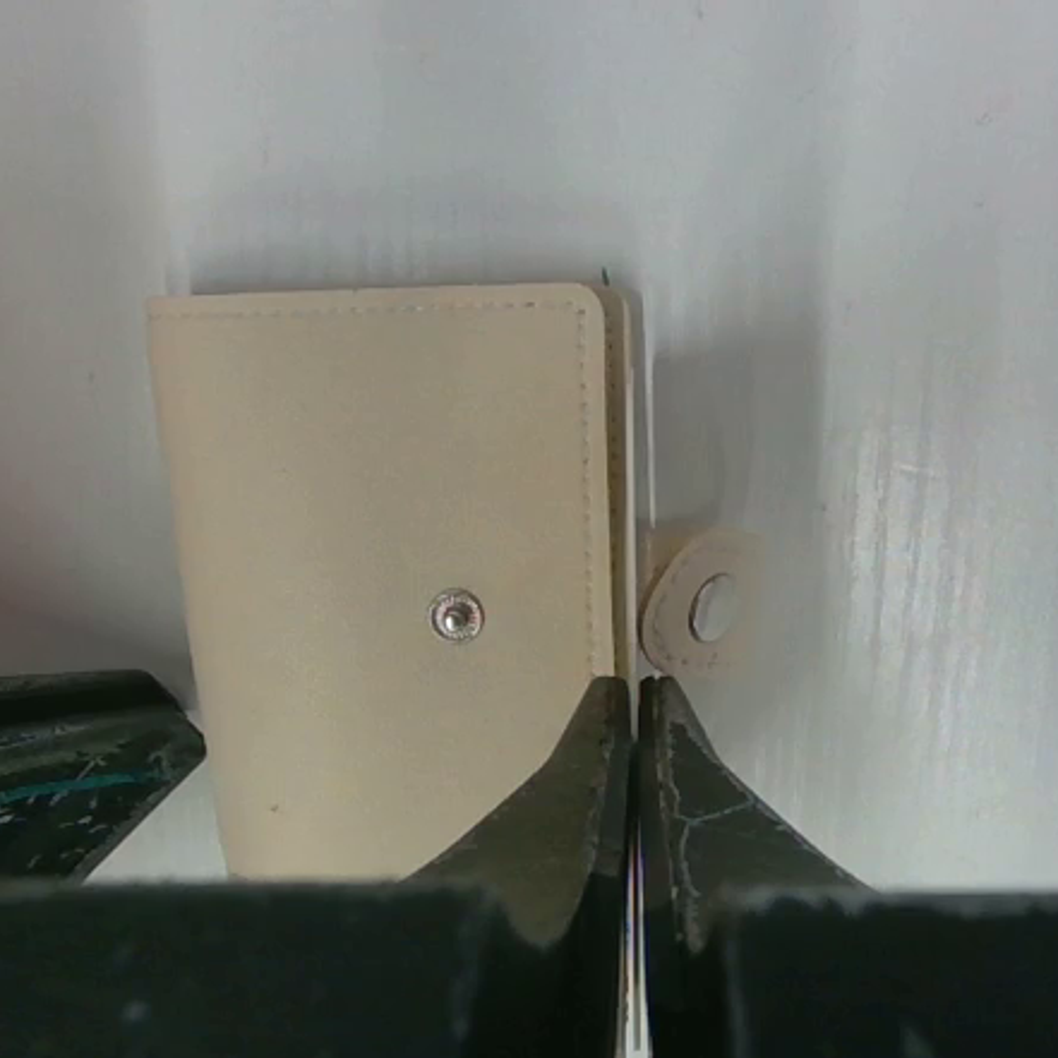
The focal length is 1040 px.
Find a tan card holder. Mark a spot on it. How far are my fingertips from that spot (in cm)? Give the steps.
Where the fingertips would meet: pixel (633, 696), depth ≈ 15.0 cm
Tan card holder: pixel (392, 421), depth ≈ 16.0 cm
Ahead = object depth - fingertip depth = 16.0 - 15.0 = 1.0 cm
Right of the fingertips ≈ -3.7 cm
Down from the fingertips ≈ -4.1 cm
Distance = √(ahead² + right² + down²) = √(1.0² + (-3.7)² + (-4.1)²) = 5.6 cm
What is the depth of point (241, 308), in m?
0.159
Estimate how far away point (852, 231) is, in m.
0.161
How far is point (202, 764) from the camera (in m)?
0.195
